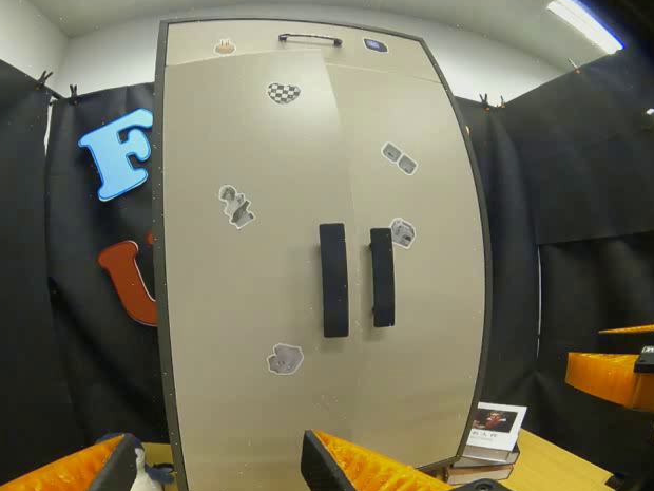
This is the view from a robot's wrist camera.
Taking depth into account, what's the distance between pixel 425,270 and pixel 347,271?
12.8 centimetres.
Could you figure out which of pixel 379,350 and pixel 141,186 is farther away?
Pixel 141,186.
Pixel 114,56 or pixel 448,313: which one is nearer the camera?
Pixel 448,313.
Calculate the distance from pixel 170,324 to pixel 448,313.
38.7 centimetres.
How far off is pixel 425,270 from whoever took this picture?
46.1 centimetres.
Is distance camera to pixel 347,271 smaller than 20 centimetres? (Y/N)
N.
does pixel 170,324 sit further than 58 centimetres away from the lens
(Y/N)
N.
